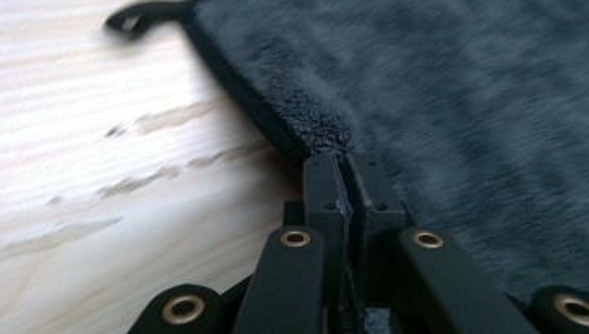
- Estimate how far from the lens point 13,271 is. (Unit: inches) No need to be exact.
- I'd estimate 5 inches.
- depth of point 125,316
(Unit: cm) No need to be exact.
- It's 12 centimeters away.
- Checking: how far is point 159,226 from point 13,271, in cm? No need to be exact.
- ~5 centimeters
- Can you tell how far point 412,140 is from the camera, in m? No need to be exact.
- The camera is 0.17 meters from point 412,140.
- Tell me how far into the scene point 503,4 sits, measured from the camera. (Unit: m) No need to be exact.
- Looks like 0.23 meters.
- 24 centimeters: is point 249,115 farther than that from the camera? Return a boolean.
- False
